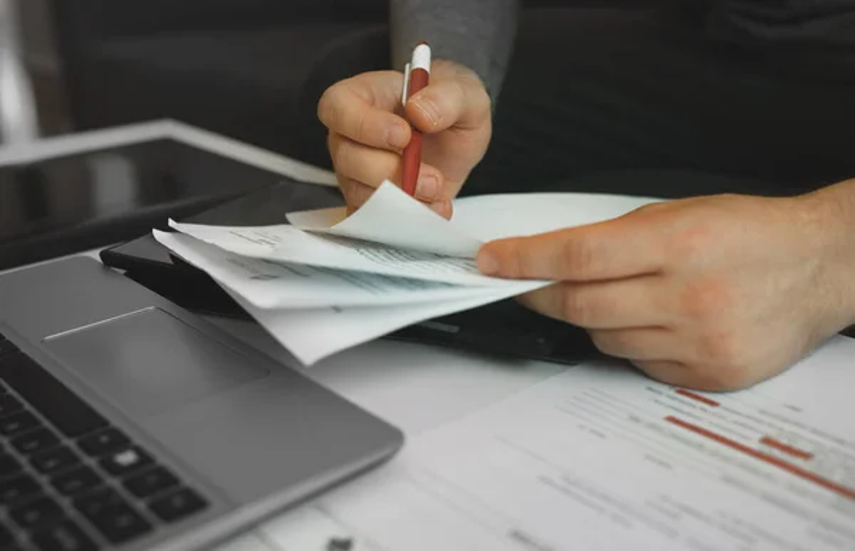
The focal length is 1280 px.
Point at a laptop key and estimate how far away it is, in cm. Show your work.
Pixel: (177, 506)
Edges: (151, 510), (204, 500)
Span in the image = √((204 − 151)² + (510 − 500)²) = 54 px
Real span ≈ 1.9 cm
Depth = focal length × real span / span in the image = 1280 × 1.9 / 54 = 45.0 cm
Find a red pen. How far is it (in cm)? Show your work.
Pixel: (409, 88)
Edges: (409, 194), (419, 43)
Span in the image = √((419 − 409)² + (194 − 43)²) = 151 px
Real span ≈ 8.1 cm
Depth = focal length × real span / span in the image = 1280 × 8.1 / 151 = 68.7 cm
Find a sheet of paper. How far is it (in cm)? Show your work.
Pixel: (341, 252)
Edges: (170, 224), (517, 284)
Span in the image = √((517 − 170)² + (284 − 224)²) = 352 px
Real span ≈ 15.9 cm
Depth = focal length × real span / span in the image = 1280 × 15.9 / 352 = 57.8 cm
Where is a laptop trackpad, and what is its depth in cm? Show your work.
Pixel: (150, 362)
Edges: (44, 345), (264, 373)
Span in the image = √((264 − 44)² + (373 − 345)²) = 222 px
Real span ≈ 9.6 cm
Depth = focal length × real span / span in the image = 1280 × 9.6 / 222 = 55.4 cm
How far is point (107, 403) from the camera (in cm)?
51.4
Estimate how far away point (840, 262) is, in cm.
59.9
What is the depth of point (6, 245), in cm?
70.3
